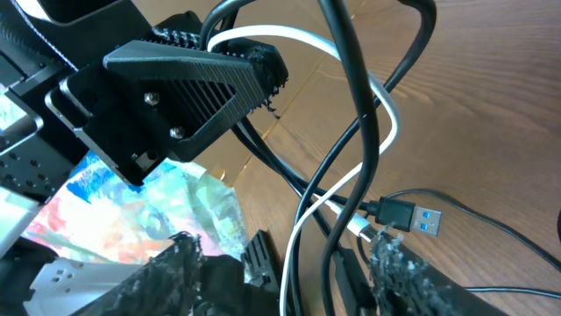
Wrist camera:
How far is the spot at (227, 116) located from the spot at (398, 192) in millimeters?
around 349 mm
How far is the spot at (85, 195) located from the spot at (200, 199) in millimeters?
around 349 mm
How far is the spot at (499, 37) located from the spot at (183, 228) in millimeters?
around 982 mm
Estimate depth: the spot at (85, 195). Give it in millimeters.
around 880 mm
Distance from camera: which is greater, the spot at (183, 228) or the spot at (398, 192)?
the spot at (183, 228)
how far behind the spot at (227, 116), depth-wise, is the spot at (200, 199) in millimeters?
around 857 mm
